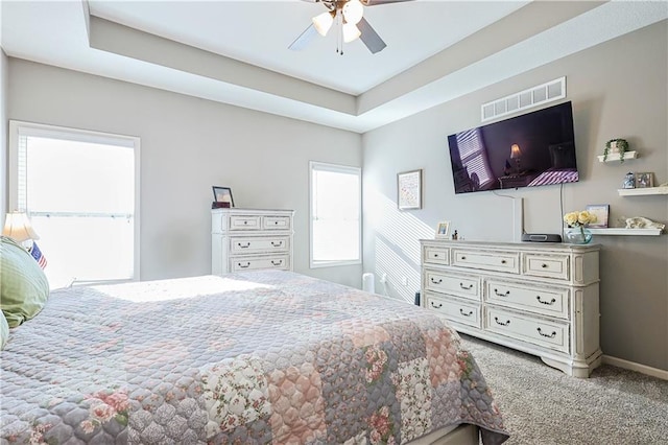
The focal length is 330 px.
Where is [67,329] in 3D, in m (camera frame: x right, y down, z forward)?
(-1.00, 0.40, 1.23)

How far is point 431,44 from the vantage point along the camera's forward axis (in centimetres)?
326

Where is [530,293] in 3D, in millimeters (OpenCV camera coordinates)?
(1632, 584, 2717)

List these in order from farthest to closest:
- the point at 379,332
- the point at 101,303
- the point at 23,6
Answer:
the point at 23,6 > the point at 101,303 > the point at 379,332

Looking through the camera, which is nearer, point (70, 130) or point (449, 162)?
point (70, 130)

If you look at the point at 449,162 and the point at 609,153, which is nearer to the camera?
the point at 609,153

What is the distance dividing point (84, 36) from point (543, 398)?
431 cm

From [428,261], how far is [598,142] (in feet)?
5.98

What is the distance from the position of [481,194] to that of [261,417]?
11.2 feet

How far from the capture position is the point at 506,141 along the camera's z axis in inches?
128

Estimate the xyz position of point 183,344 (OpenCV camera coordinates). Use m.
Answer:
(-0.50, 0.40, 1.09)

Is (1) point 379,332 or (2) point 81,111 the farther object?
(2) point 81,111

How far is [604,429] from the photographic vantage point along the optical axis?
1.80m

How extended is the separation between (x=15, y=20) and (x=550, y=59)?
4385 mm

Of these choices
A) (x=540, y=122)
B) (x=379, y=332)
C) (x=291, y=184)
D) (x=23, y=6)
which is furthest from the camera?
(x=291, y=184)

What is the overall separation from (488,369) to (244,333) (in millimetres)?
2193

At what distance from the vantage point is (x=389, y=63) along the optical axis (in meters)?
3.61

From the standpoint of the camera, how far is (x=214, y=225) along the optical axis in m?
3.77

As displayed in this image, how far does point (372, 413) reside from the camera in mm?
1107

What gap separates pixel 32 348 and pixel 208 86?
125 inches

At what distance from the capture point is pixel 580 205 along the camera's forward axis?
2.86 meters

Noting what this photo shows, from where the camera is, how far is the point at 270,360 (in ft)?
3.25

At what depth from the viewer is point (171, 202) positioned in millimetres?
3686
